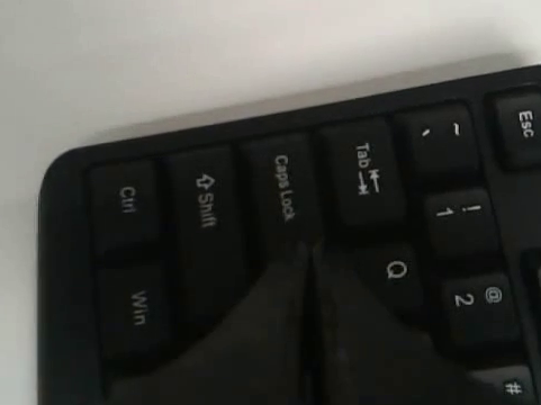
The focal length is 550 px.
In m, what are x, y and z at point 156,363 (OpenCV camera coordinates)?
(-0.025, 0.035, 0.128)

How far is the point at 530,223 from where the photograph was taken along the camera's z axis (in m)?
0.122

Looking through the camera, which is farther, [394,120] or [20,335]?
[20,335]

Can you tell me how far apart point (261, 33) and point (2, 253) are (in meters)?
0.089

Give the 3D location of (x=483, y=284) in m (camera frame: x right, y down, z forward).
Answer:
(0.046, 0.018, 0.120)

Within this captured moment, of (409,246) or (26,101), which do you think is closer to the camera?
(409,246)

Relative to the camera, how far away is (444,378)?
6.6 cm

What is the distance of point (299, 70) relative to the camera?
0.488ft

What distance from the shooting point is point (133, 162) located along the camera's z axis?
0.444 ft

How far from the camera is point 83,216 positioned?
0.450 feet

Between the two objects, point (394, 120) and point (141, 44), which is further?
point (141, 44)

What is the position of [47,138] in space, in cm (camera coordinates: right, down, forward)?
(-6.0, -1.7, 15.3)

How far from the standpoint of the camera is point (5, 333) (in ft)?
0.488

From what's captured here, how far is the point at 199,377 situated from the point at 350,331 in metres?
0.023

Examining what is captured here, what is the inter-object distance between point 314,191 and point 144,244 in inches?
1.62

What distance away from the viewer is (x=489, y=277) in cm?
12.0

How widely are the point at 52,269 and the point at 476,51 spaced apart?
0.121 metres

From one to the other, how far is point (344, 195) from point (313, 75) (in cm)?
4.0

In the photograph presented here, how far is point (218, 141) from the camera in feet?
0.440

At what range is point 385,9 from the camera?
148 millimetres

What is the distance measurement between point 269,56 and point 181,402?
10.8 centimetres
